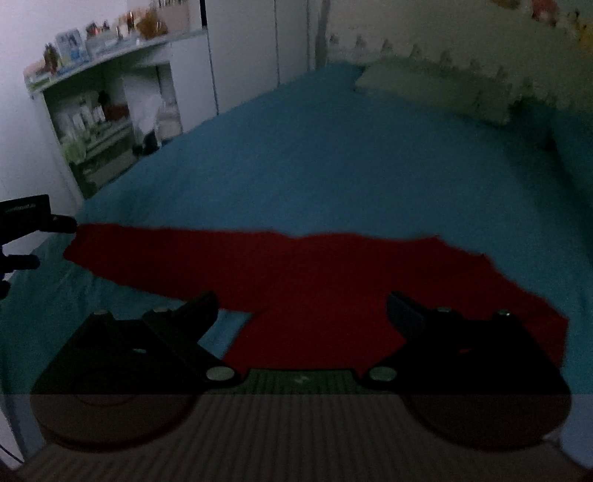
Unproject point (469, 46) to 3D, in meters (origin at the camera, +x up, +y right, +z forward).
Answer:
(1.013, 0.860, 0.951)

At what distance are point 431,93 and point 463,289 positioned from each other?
0.915m

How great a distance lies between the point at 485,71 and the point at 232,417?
162.7 centimetres

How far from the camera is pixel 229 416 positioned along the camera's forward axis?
4.5 centimetres

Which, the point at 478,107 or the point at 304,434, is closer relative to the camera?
the point at 304,434

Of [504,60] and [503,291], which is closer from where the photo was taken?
[503,291]

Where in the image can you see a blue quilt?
(571,156)

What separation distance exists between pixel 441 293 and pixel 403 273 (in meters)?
0.054

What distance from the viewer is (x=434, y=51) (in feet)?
3.524

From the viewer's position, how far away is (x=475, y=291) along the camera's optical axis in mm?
299

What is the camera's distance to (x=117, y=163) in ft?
3.192

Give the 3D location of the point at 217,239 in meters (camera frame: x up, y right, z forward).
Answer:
(0.005, -0.116, 0.364)

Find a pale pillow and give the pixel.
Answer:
[426, 93]

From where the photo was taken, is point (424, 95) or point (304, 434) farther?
point (424, 95)

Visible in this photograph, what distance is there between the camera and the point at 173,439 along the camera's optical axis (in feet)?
0.125

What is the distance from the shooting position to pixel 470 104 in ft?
2.718

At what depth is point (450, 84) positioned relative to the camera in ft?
2.848

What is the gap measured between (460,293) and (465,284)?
0.70 inches

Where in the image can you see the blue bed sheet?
(334,167)

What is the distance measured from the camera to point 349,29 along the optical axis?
1.218 metres
